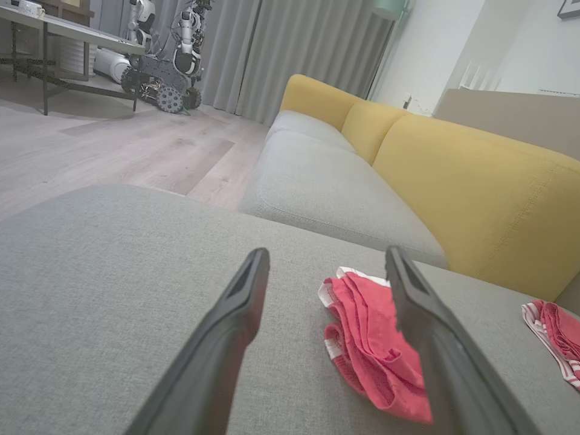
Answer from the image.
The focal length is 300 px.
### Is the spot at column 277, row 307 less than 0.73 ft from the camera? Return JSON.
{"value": false}

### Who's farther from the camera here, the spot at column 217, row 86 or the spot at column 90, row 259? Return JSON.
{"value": "spot at column 217, row 86"}

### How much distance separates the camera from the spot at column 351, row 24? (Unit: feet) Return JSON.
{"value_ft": 10.6}

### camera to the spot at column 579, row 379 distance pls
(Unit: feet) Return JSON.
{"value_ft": 1.1}

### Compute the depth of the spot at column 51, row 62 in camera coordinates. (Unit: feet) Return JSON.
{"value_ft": 8.8}

